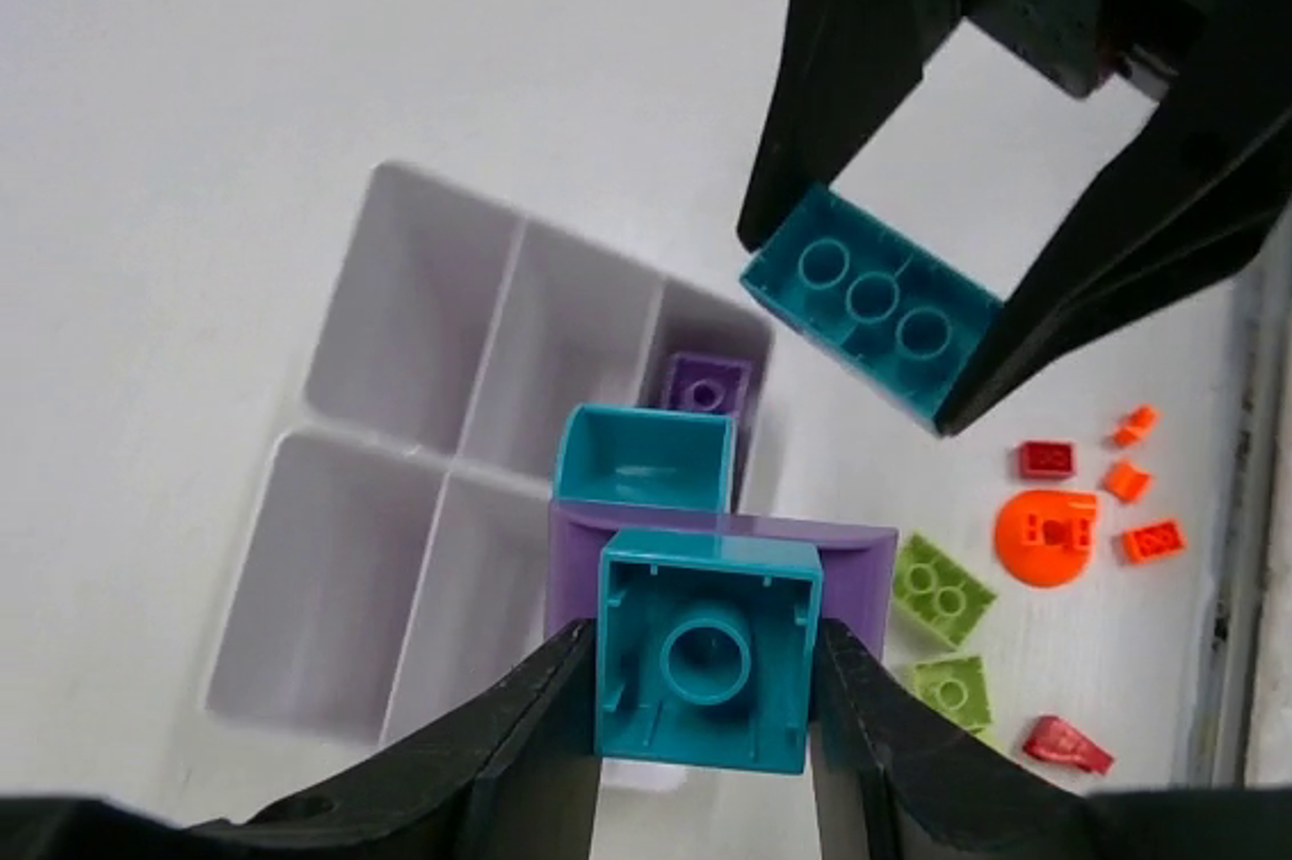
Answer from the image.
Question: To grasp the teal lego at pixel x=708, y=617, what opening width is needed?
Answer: approx. 3.1 centimetres

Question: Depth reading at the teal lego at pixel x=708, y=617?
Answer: approx. 12.6 centimetres

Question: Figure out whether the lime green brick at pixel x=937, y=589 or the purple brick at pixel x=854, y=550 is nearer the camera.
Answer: the purple brick

